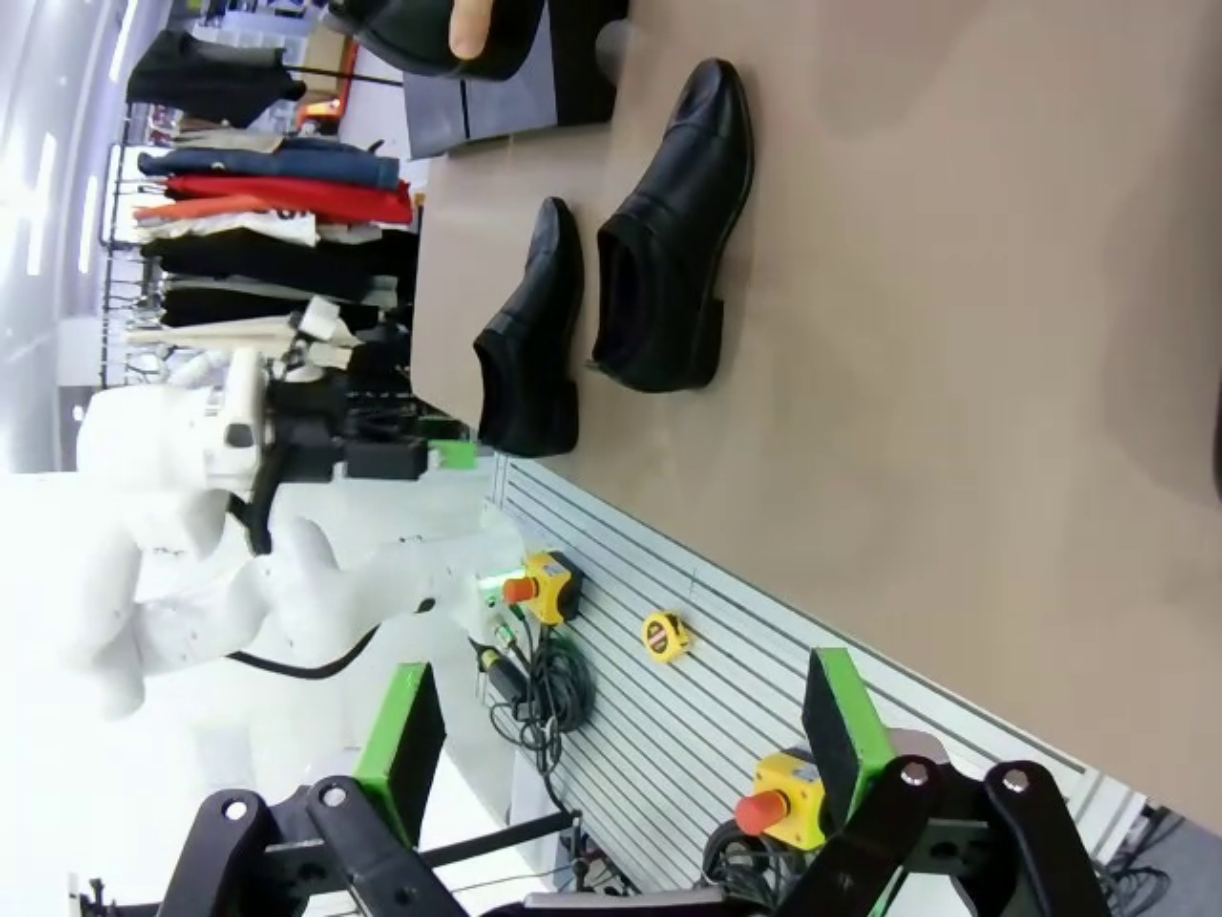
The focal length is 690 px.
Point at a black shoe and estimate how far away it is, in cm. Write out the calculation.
Location: (527, 419)
Edges: (523, 455), (532, 239)
Size in the image = √((532 - 523)² + (455 - 239)²) = 216 px
Real size ≈ 23.0 cm
Distance = focal length × real size / size in the image = 690 × 23.0 / 216 = 73.5 cm
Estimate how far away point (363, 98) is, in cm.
498.6
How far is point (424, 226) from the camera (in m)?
1.06
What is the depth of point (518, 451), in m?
0.70
